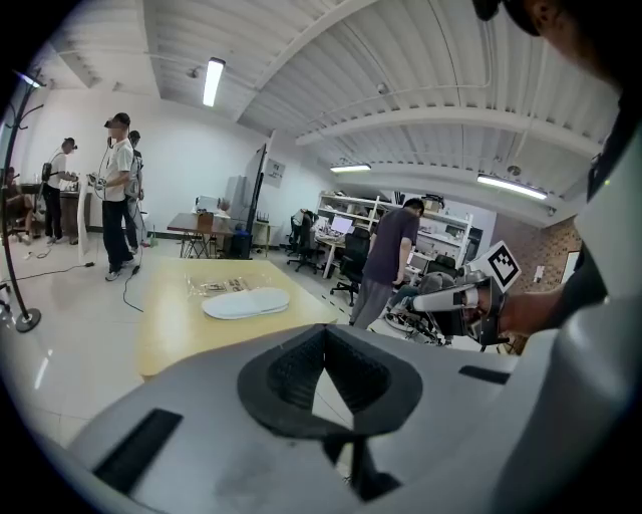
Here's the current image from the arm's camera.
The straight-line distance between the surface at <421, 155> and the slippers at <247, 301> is 3.87 m.
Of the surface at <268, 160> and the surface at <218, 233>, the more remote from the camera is the surface at <268, 160>.
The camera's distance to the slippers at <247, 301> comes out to 0.48 m.
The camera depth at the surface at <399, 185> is 3.55 m.
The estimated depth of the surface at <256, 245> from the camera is 3.68 m.
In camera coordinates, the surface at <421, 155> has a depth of 2.57 m.
